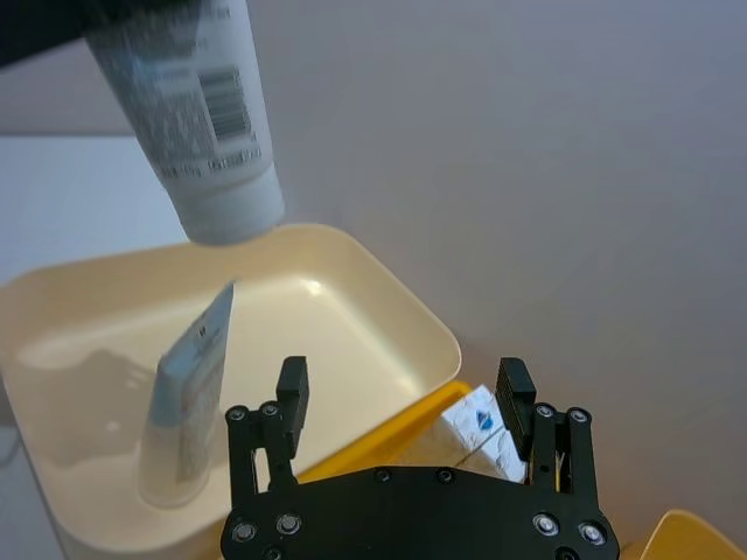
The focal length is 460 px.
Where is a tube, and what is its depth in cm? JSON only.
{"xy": [180, 69], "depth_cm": 15.5}
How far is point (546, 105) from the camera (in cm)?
35.7
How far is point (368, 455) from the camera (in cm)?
34.7
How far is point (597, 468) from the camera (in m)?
0.39
